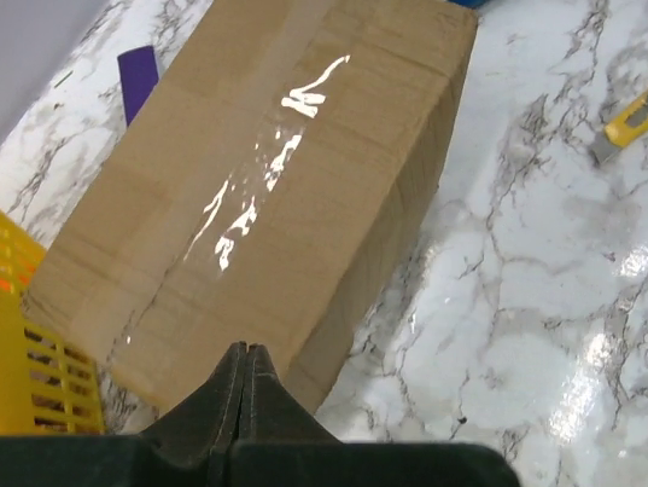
Laterally, the yellow utility knife at pixel x=631, y=123 lies away from the gripper tips by 0.297 m right.
Only counting the approach direction, the yellow utility knife at pixel x=631, y=123 is forward of the fingertip plane by 0.264 m.
The straight-line distance between the gripper tips and the box at pixel x=256, y=206 is 0.101 m.
